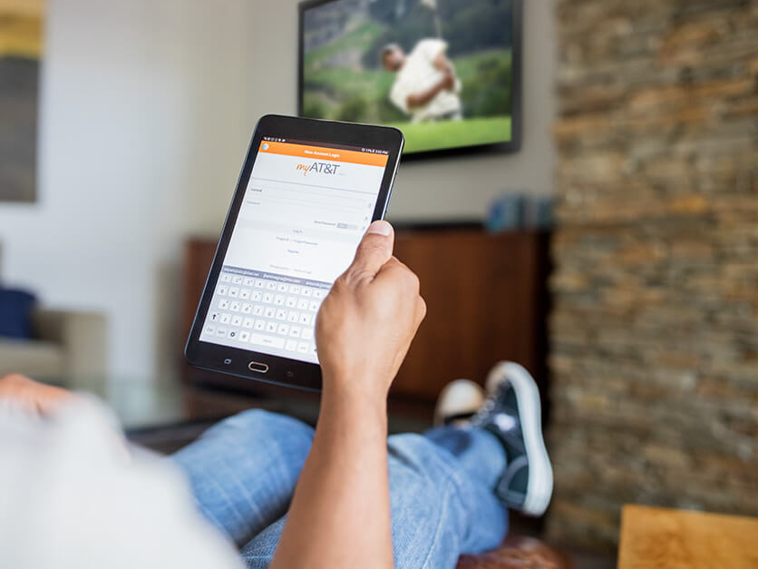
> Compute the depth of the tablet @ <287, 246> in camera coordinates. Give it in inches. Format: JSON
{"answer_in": 24.5}
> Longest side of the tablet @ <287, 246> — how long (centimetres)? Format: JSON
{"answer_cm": 19.5}
